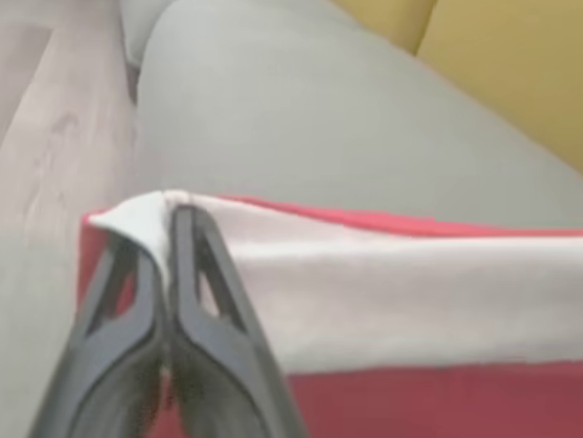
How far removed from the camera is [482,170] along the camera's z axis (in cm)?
81.4

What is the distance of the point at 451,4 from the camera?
1.605 metres

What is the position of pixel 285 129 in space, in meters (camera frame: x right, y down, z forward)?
(-0.007, -0.097, 0.763)

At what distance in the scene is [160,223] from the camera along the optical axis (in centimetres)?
10.2

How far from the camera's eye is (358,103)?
0.910 metres

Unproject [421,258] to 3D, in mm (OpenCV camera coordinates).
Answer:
(22, 7, 126)

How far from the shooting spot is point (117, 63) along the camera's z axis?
2.043 metres

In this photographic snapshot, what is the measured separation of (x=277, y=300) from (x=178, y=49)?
1105 millimetres

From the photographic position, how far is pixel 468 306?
0.132 metres

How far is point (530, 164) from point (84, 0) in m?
2.281

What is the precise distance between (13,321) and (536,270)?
23.8cm

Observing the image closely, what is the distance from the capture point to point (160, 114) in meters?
1.009

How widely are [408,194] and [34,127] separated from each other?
3.316 ft

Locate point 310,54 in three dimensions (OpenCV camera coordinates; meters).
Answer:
(0.027, -0.250, 1.074)

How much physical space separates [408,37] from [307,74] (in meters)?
0.848

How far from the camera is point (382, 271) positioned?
12.2 centimetres

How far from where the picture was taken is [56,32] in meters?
2.156
